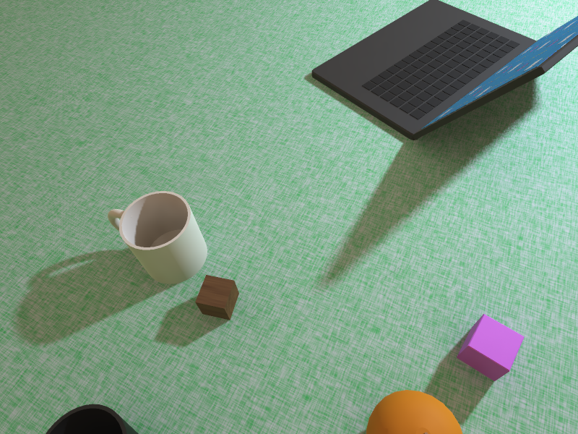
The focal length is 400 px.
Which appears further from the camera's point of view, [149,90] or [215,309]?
[149,90]

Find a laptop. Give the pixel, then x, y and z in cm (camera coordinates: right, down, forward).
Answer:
[439, 66], at (24.4, -24.3, 64.9)

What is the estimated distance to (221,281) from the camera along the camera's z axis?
1.404ft

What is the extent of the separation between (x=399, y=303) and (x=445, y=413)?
0.13 m

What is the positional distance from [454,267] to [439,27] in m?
0.48

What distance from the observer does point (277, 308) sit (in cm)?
44.1

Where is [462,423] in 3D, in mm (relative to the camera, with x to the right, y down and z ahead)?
(159, 189, 366)

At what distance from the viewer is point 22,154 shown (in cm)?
60.8

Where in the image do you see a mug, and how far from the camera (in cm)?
[159, 228], 49.1 cm

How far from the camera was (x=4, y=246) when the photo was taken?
512 mm

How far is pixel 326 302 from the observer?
1.448ft

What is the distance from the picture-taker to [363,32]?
0.74 metres

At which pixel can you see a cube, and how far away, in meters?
(490,348), 0.366 meters

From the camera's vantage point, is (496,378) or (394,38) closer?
(496,378)

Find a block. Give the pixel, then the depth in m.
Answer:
(217, 297), 0.418 m

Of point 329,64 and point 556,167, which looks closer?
point 556,167

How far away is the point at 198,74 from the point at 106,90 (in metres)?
0.16

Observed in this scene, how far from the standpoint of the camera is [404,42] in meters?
0.69

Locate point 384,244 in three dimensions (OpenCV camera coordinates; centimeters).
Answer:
(11.5, 3.2, 47.9)

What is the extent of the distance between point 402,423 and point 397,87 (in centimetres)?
48.6

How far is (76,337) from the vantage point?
0.44 m
